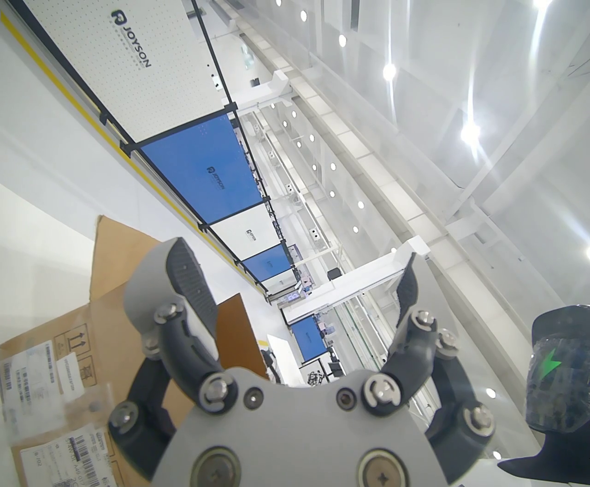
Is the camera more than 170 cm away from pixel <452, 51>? yes
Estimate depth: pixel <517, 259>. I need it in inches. 163.7
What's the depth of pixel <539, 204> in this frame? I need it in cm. 345.2
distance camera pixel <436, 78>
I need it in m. 4.087
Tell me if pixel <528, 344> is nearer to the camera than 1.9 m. no
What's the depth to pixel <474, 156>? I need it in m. 4.152
